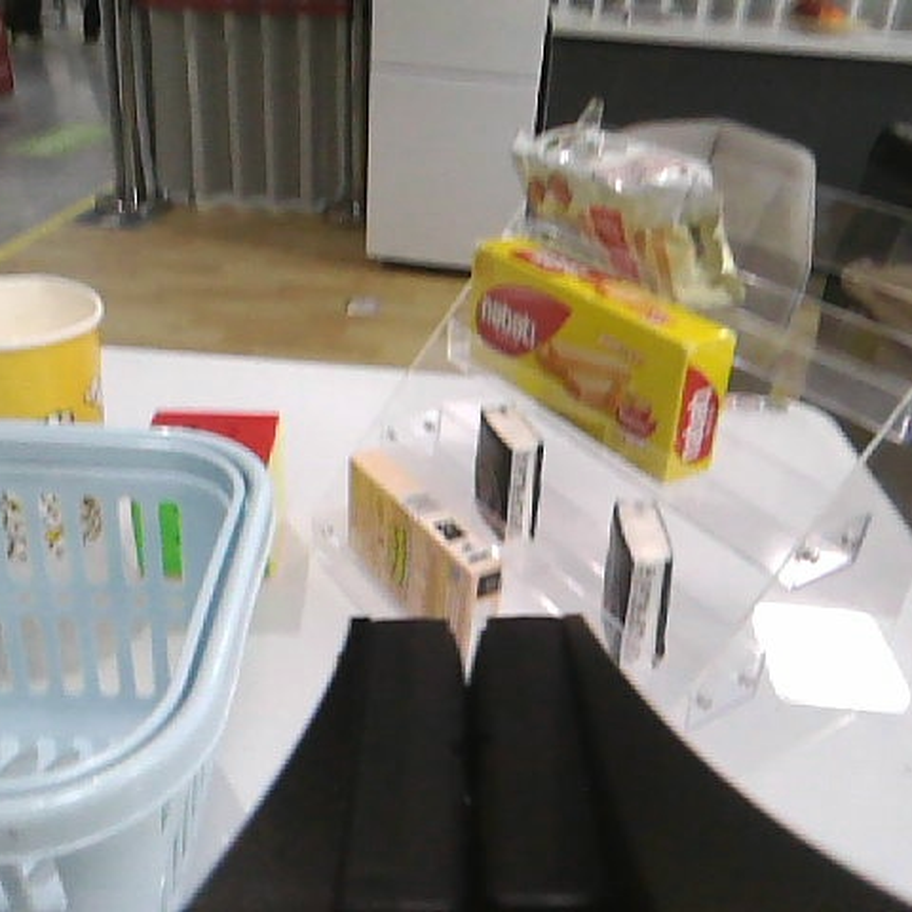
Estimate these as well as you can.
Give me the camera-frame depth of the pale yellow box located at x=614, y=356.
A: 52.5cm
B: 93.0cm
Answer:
A
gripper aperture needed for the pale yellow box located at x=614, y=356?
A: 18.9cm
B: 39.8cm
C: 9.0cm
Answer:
C
